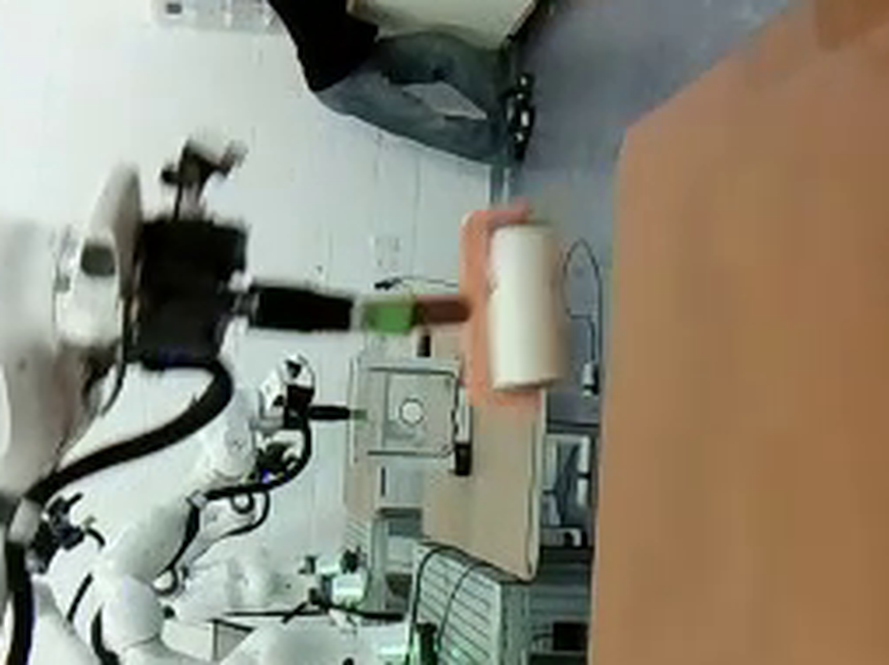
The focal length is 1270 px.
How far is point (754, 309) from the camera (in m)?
1.02
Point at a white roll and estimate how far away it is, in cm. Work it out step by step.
Location: (526, 260)
Opposite edges: (521, 225), (528, 386)
Size in the image = sqrt((528 - 521)^2 + (386 - 225)^2) = 161 px
True size: about 10.4 cm
Distance from the camera = focal length * true size / size in the image = 1270 * 10.4 / 161 = 82.0 cm
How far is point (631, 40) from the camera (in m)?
3.55
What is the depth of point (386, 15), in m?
4.08
